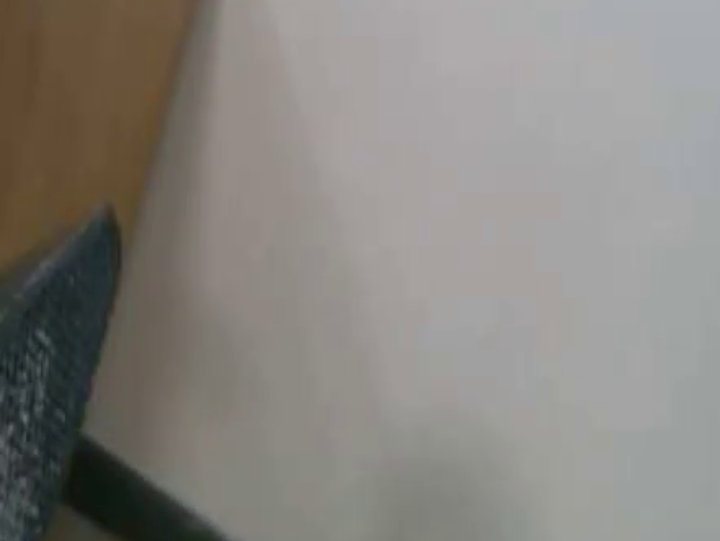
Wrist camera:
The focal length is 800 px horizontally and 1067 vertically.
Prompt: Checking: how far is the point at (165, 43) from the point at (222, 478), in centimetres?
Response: 28.1cm

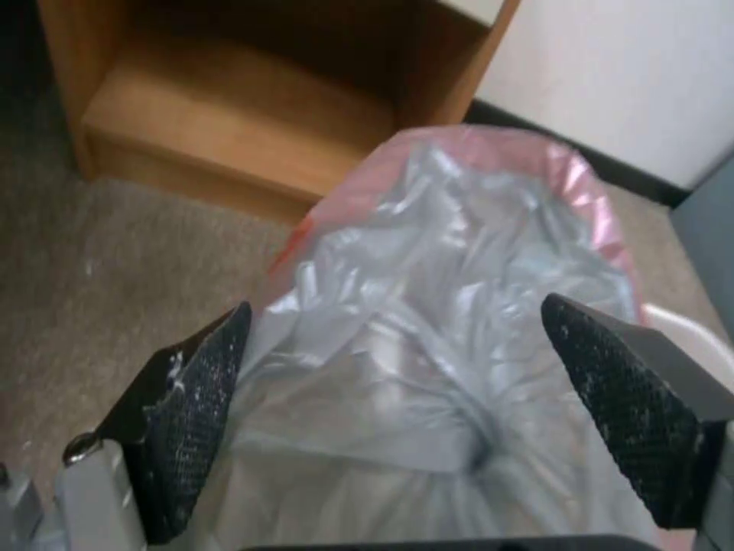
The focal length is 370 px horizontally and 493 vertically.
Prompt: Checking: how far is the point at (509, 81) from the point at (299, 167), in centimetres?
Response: 47.5cm

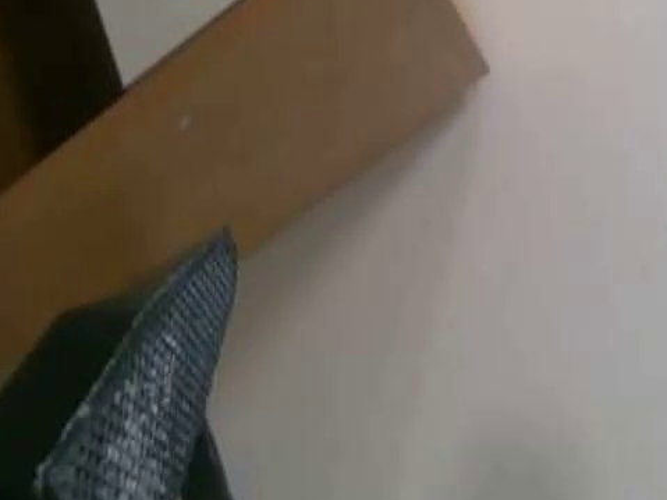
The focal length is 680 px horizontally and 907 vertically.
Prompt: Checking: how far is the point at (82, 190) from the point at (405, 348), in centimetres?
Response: 32.9cm

